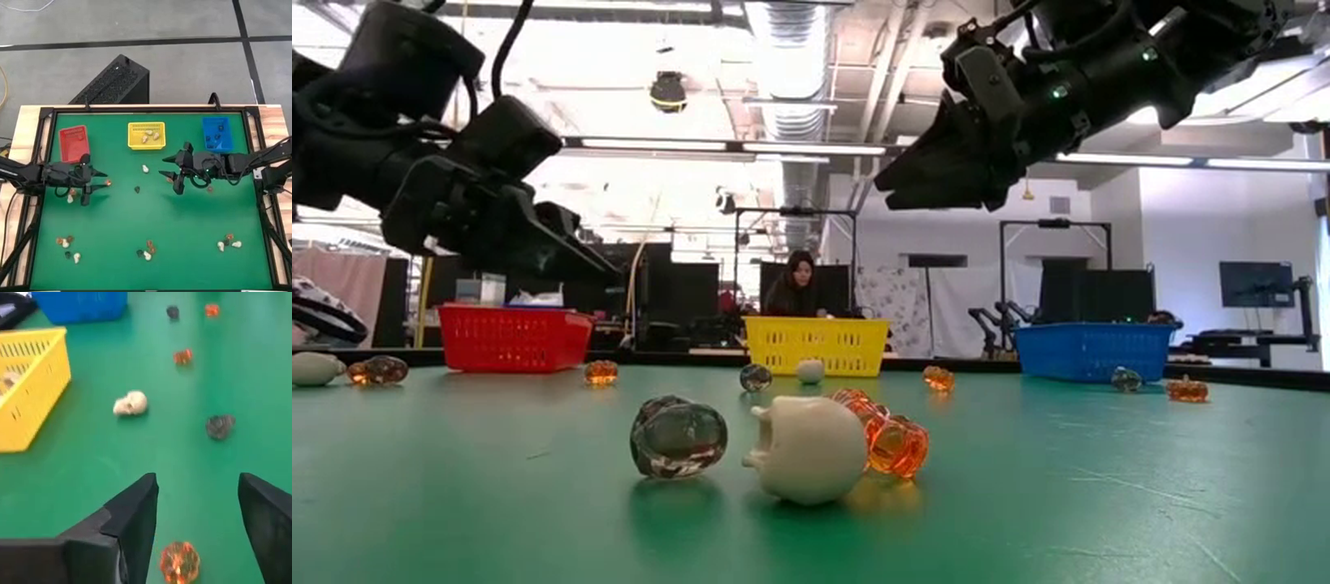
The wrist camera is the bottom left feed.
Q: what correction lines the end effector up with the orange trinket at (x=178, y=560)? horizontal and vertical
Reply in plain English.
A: Move 0.8 cm left and 7.2 cm down.
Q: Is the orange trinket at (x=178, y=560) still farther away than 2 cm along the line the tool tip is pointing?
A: yes
